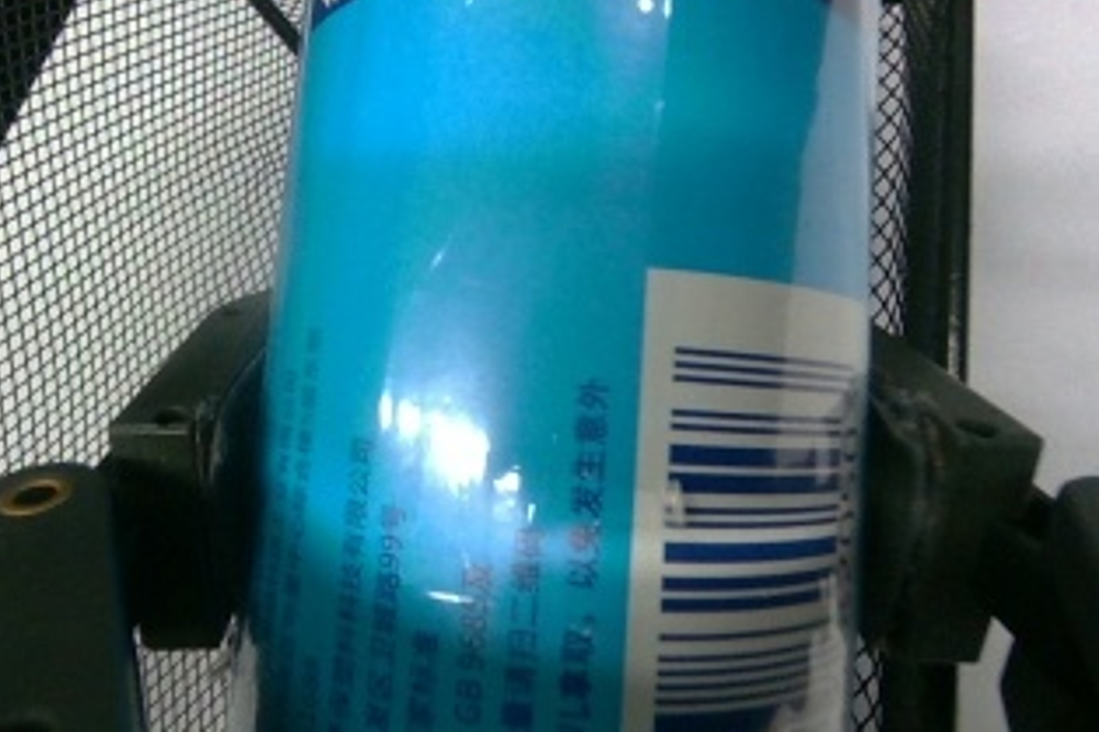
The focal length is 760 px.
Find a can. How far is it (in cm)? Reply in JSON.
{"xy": [554, 327], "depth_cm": 5.9}
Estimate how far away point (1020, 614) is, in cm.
6.6
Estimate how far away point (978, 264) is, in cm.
14.4
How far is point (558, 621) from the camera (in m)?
0.059
